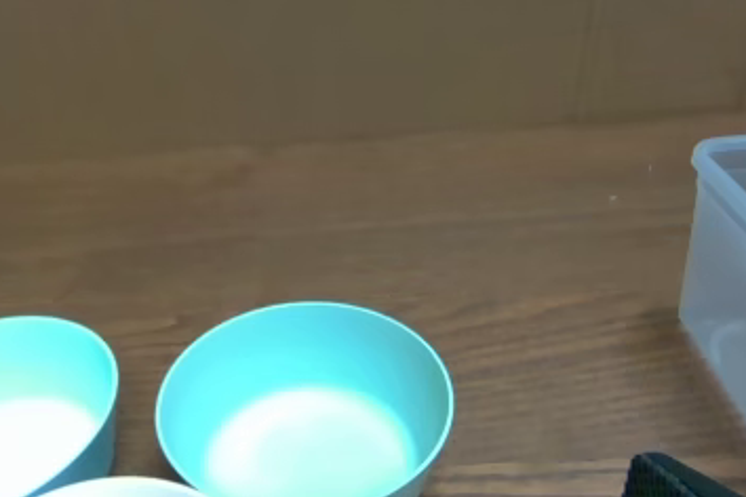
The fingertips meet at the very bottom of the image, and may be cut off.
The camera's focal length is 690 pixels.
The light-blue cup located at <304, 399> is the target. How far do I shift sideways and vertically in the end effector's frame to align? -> It's 6 mm to the right and 146 mm down.
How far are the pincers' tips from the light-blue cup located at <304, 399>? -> Something like 241 mm.
